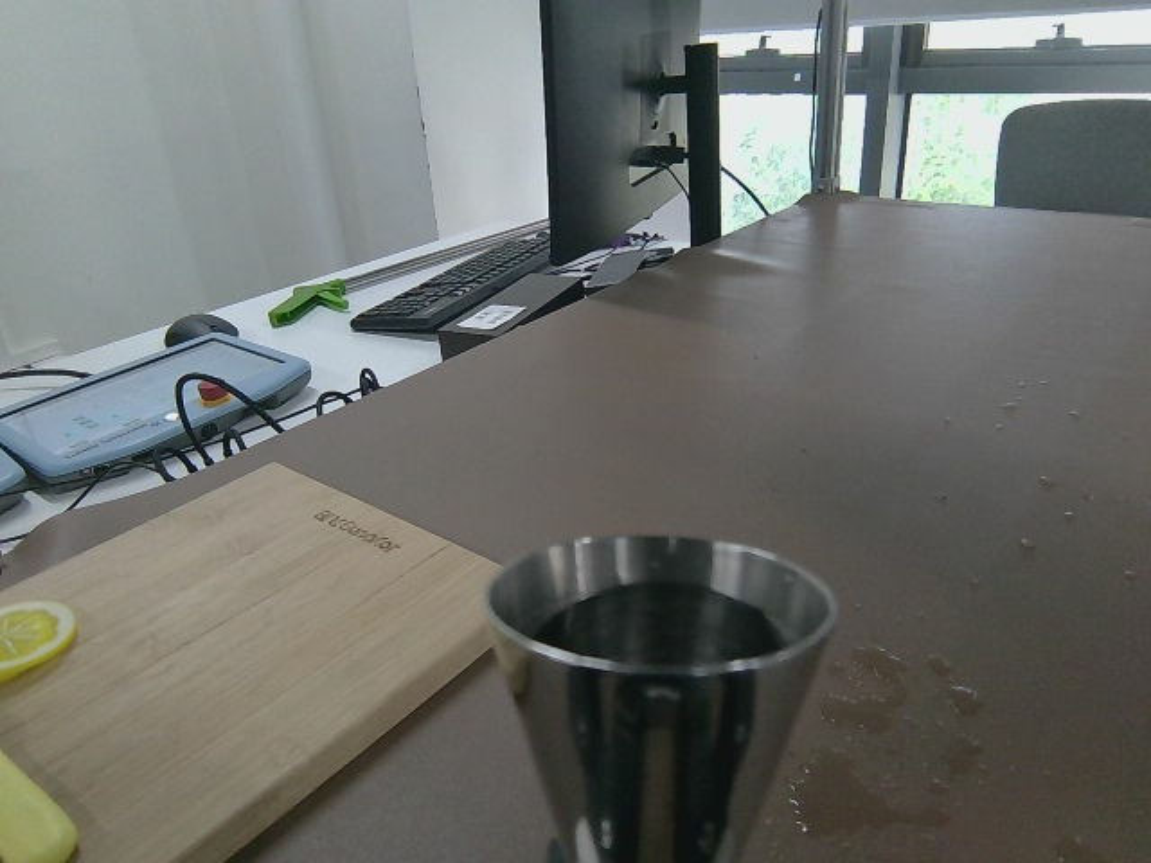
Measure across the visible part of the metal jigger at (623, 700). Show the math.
Physical size ≈ 3.8 cm
Edge pixels: (515, 700), (801, 700)
Size in the image = 801 − 515 = 286 px
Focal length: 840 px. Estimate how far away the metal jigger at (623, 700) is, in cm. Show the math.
Depth = focal length × physical size ÷ size in the image = 840 × 3.8 ÷ 286 = 11.2 cm
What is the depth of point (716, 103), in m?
1.03
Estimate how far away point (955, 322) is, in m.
0.77
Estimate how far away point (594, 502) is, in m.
0.52
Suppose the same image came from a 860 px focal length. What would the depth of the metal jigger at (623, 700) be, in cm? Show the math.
Depth = focal length × physical size ÷ size in the image = 860 × 3.8 ÷ 286 = 11.4 cm
